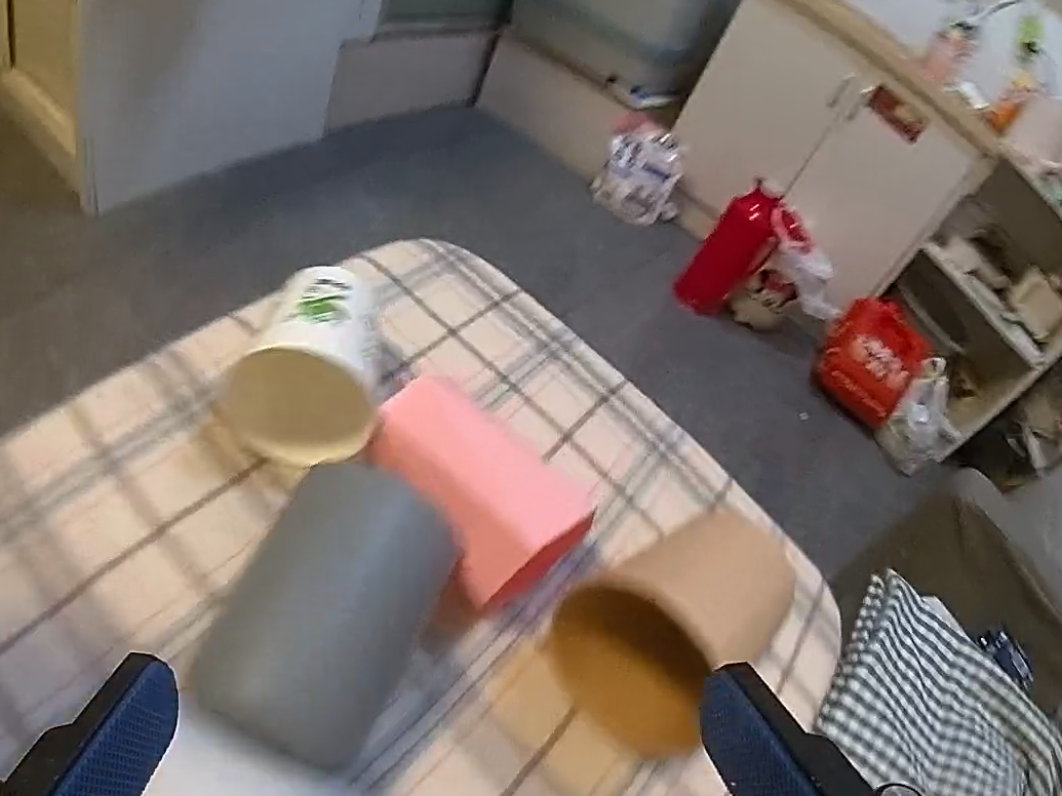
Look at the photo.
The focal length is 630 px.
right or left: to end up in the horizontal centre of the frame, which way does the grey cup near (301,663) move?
Right.
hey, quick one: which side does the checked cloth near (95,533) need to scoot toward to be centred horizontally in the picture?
Right.
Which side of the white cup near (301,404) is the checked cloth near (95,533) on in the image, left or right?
Left.
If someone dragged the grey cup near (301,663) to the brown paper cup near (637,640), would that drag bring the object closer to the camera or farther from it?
Farther.
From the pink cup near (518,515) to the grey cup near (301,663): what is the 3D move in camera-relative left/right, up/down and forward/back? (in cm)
7.4 cm left, 4.4 cm down and 5.6 cm back.
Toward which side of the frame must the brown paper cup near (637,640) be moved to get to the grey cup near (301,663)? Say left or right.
Left.
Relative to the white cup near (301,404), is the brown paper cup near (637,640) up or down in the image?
Down.
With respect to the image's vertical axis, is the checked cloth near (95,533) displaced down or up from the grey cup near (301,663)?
Up.
